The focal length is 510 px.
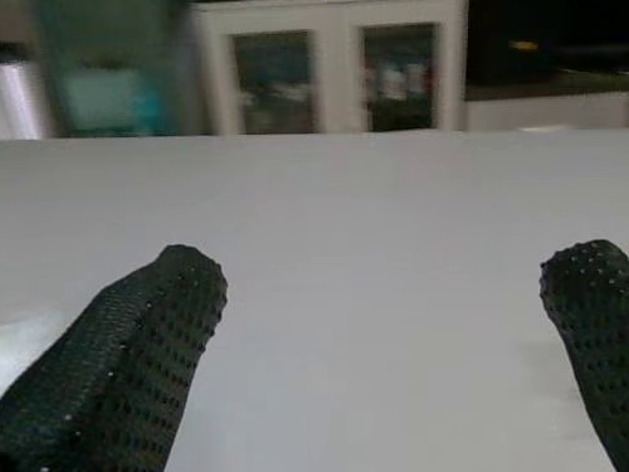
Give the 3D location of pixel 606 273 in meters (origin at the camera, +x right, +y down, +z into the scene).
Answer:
(0.049, 0.006, 0.081)

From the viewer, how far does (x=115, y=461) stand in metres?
0.066

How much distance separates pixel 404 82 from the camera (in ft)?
3.915

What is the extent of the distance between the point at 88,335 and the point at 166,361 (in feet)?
0.042

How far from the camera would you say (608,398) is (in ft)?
0.262

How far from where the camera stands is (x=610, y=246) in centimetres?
8.8

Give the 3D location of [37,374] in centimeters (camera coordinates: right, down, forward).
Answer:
(-3.4, 1.7, 6.5)

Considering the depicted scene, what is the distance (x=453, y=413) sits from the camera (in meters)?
0.223

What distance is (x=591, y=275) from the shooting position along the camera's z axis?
8.4cm

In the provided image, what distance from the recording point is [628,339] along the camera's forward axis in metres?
0.074

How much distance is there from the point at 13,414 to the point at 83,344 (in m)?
0.011

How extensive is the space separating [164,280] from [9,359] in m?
0.251

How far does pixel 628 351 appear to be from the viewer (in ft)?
0.244

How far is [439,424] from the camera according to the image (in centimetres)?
21.8

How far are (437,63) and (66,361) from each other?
1.191 meters

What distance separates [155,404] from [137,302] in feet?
0.049

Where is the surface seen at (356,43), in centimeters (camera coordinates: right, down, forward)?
(9.6, -43.6, 113.1)
